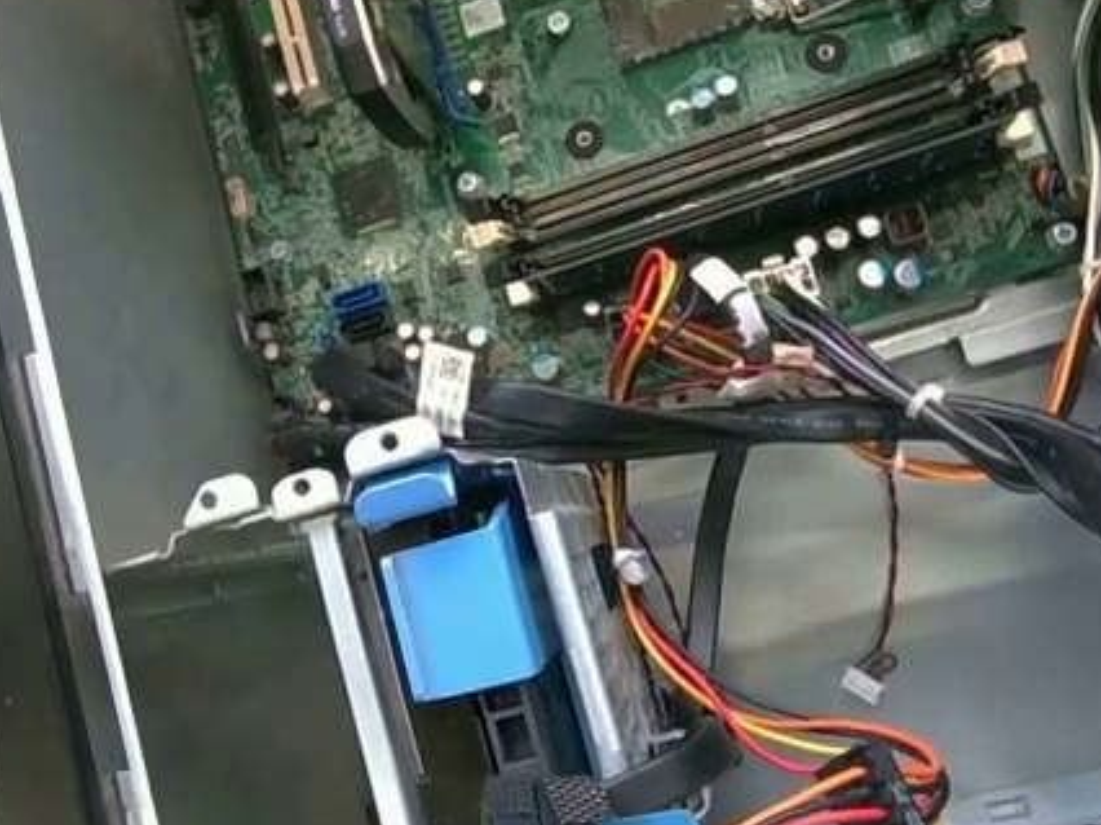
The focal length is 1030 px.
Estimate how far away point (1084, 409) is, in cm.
27.3
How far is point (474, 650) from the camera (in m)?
0.175
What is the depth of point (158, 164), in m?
0.301
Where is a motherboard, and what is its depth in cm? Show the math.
Pixel: (520, 42)
Edge pixels: (211, 121), (1009, 10)
Span in pixels = sqrt((1009 - 211)**2 + (121 - 10)**2) = 806 px
True span ~ 25.0 cm
Depth = focal length * true span / span in pixels = 1030 * 25.0 / 806 = 31.9 cm
